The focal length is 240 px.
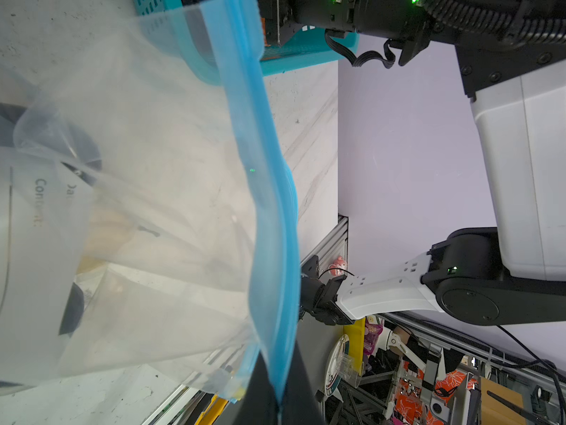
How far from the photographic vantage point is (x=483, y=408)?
2.079ft

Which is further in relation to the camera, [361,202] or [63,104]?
[361,202]

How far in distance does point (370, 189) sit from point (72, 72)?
0.684m

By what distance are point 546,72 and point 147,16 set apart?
31.7 cm

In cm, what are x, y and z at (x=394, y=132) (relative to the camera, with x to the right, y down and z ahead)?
(29.2, -19.6, 62.3)

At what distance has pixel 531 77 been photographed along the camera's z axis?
0.506 feet

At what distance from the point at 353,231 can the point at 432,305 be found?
0.519 meters

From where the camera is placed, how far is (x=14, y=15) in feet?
0.560

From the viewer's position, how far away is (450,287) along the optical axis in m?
0.259

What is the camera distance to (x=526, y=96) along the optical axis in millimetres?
160

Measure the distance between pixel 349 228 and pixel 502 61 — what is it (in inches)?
26.65

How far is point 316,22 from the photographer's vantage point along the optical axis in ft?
0.681

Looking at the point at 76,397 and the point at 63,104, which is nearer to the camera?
the point at 63,104

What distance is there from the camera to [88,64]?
20.8cm

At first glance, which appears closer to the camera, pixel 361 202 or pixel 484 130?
pixel 484 130

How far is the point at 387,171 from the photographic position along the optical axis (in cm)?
67.2

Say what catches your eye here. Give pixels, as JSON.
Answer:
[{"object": "light-blue zipper", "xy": [270, 184]}]

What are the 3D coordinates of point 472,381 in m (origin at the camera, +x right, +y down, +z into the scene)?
(0.519, 0.431, 0.660)
